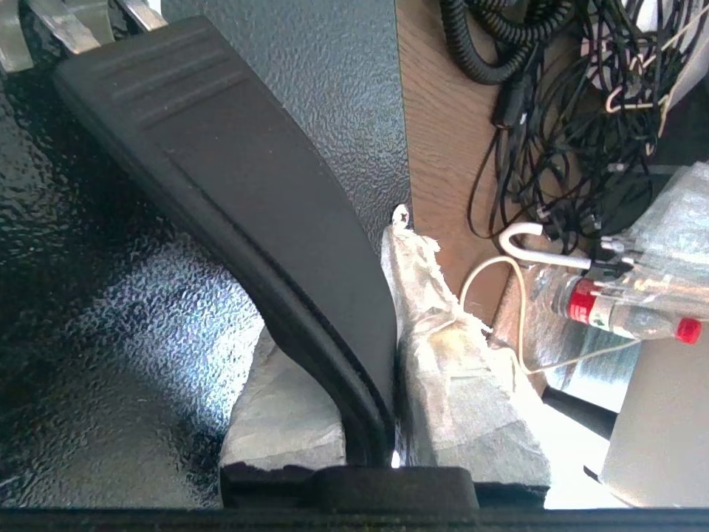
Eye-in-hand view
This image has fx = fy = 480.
How far does the point at (500, 306) lie from the point of view of this shot? 79.7 cm
How far does the plastic bottle @ (618, 313) lie from the point of view of this shot? 76.2 cm
How far does the point at (473, 249) lie from the point of view of this shot? 72.5 cm
How far does the point at (580, 338) lie from the point of view of this shot? 99.4 cm
How far does the point at (501, 168) lie from the point of view of this shot? 72.1 cm
How far does the point at (555, 408) lie from the point of view of this shot? 97.5 cm
Depth of the point at (499, 270) from the viewer? 77.4 cm
